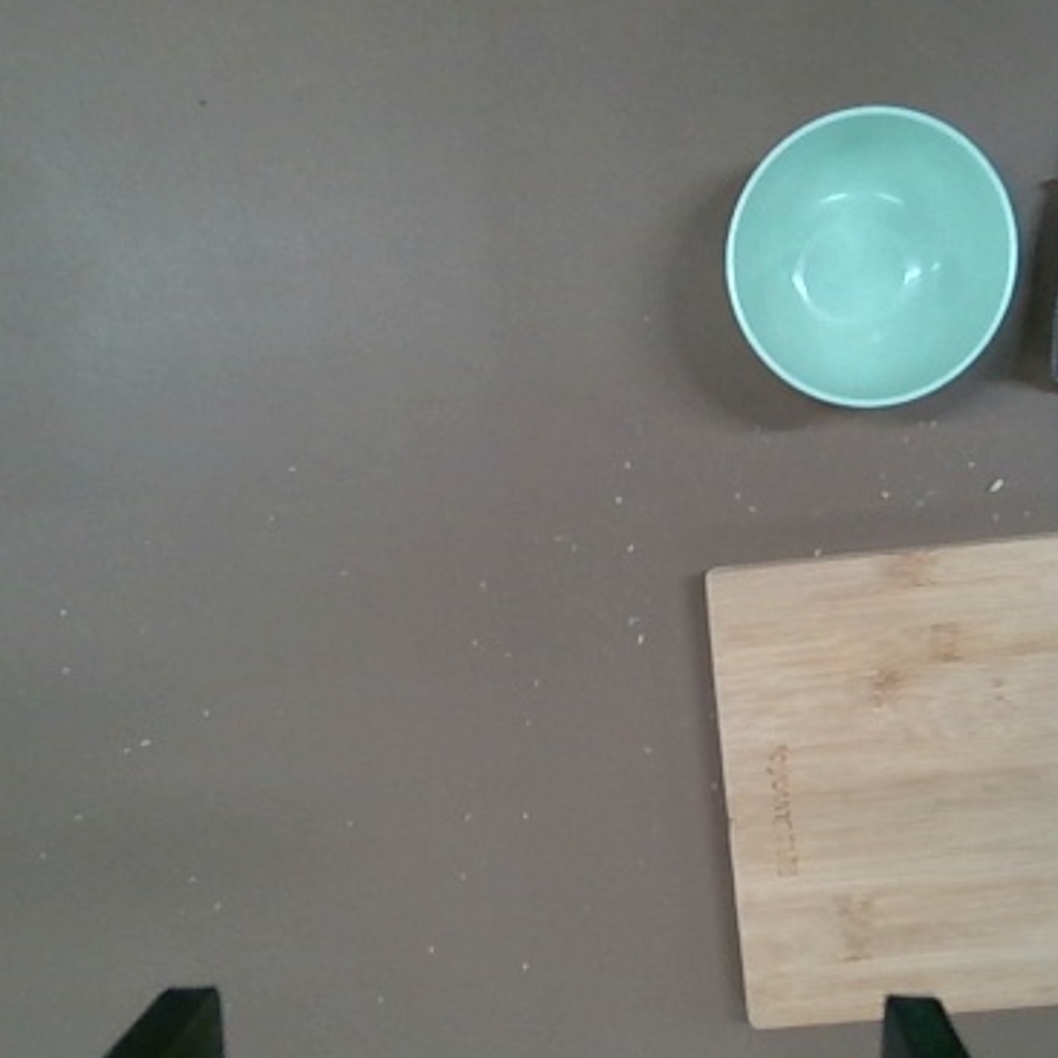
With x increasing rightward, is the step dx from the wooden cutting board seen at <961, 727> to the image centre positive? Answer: no
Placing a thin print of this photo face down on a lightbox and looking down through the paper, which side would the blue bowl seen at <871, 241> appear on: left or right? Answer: left
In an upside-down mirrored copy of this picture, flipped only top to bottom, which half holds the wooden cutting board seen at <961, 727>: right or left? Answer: right
